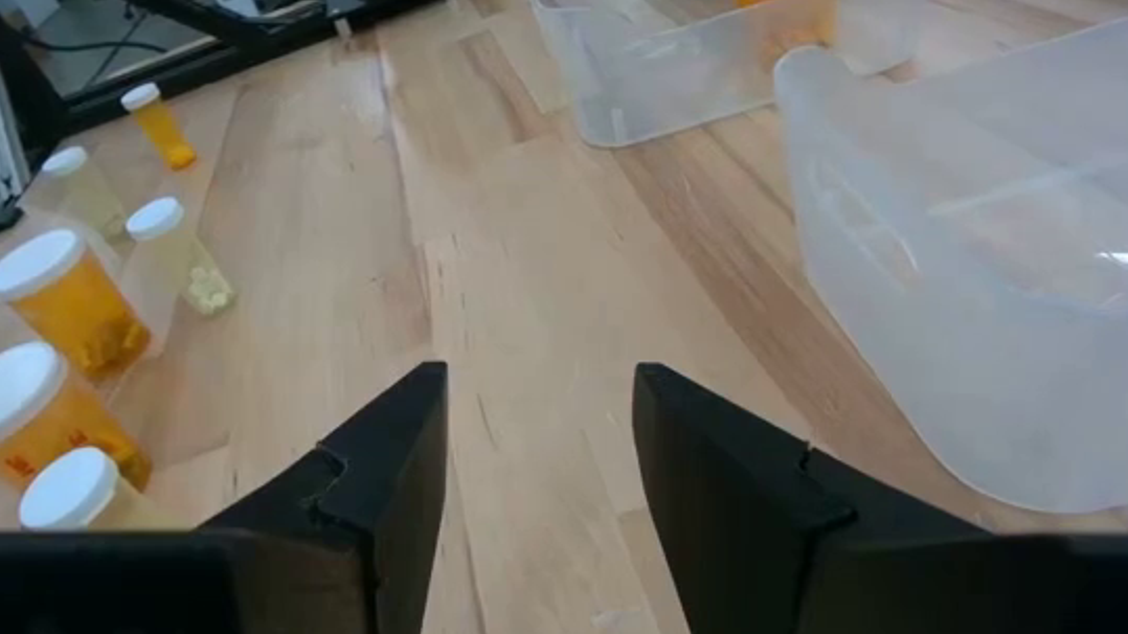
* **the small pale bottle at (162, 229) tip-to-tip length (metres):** 0.07
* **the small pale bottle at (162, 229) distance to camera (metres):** 0.32
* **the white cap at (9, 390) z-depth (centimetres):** 24
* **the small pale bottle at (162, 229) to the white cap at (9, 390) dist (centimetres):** 11
